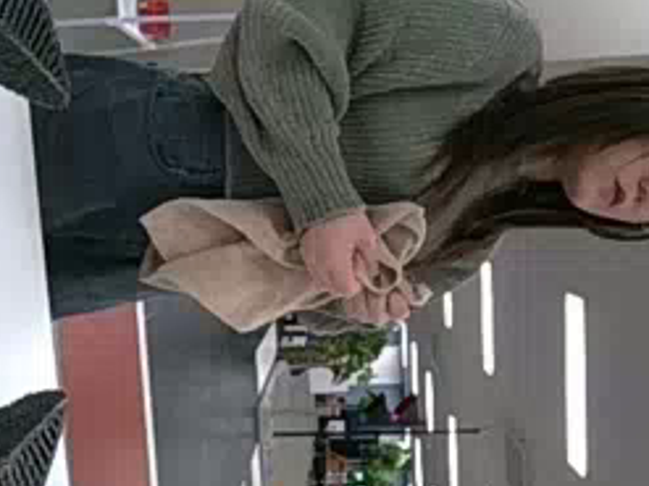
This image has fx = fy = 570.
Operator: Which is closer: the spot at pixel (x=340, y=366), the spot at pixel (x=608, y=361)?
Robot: The spot at pixel (x=608, y=361)
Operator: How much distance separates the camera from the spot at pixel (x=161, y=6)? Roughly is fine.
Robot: 1.9 m
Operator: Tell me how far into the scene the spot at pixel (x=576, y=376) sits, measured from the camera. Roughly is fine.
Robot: 4.1 m
